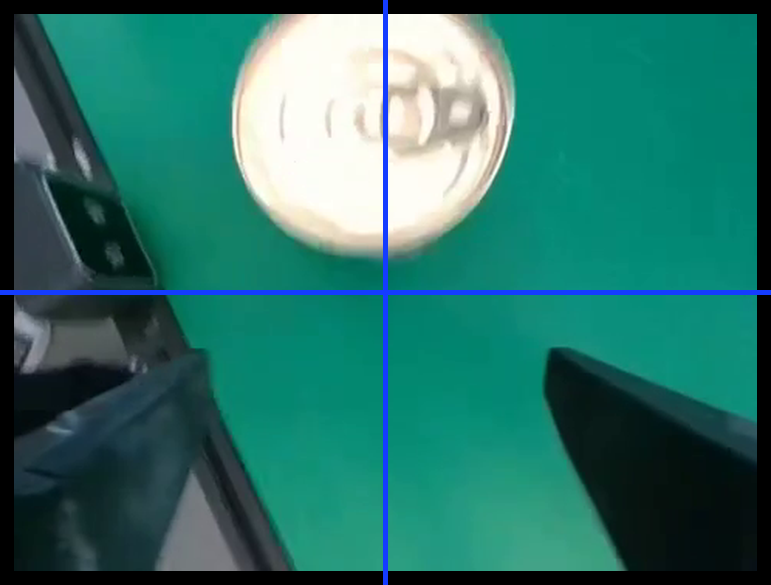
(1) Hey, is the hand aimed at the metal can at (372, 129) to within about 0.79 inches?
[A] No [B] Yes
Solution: A
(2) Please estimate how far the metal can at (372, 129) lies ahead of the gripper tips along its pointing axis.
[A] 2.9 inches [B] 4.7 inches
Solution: A
